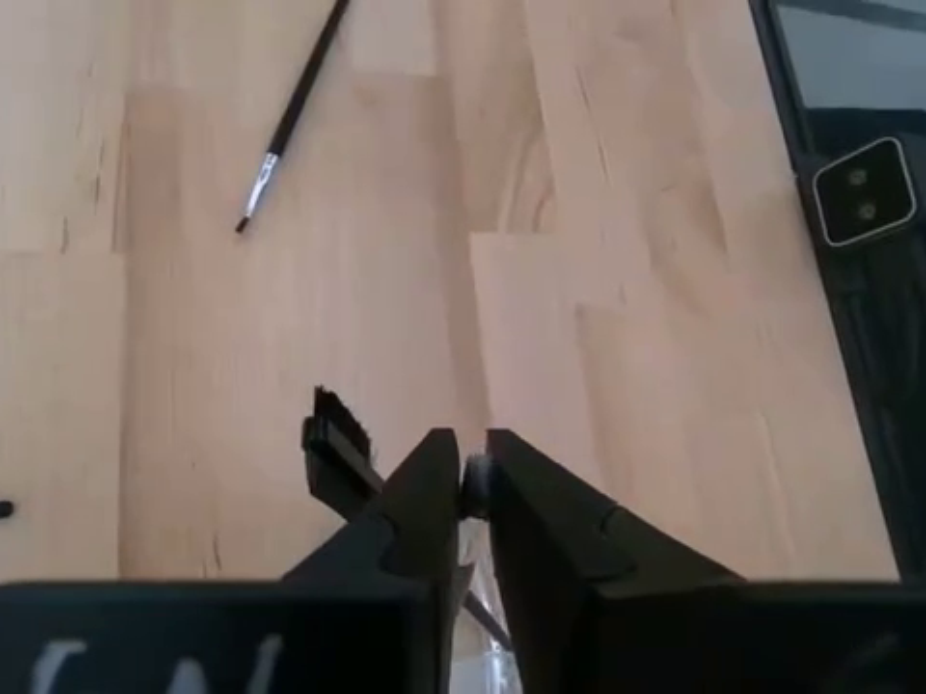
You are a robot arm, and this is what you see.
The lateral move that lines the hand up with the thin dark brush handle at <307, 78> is 0.058 m left.
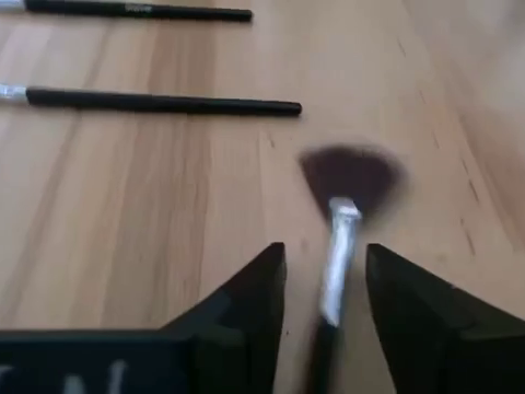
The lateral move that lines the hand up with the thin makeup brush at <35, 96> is 0.107 m left.
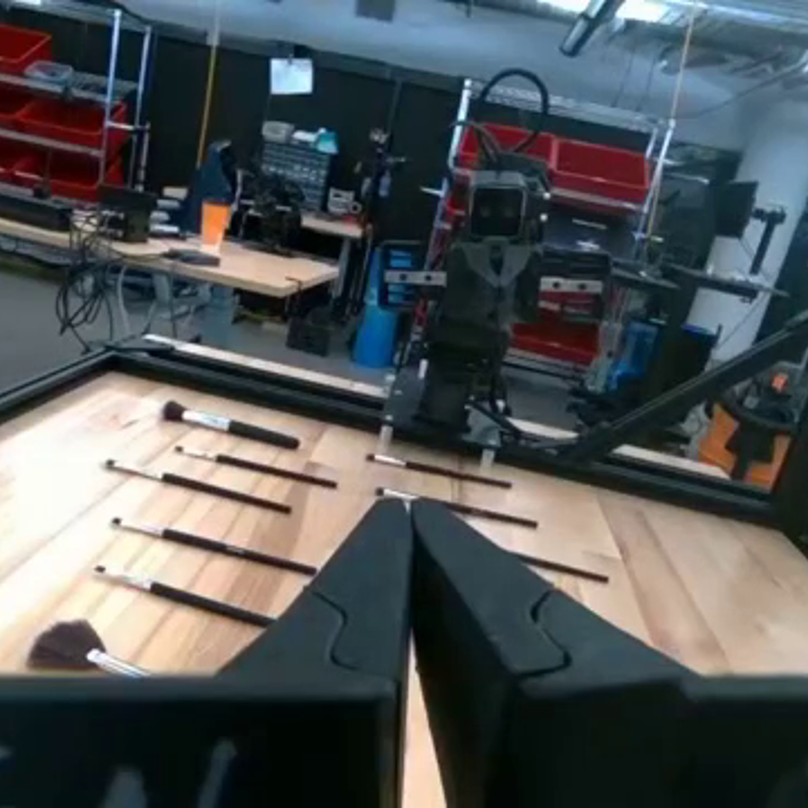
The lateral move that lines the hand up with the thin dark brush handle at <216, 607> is 0.084 m left.
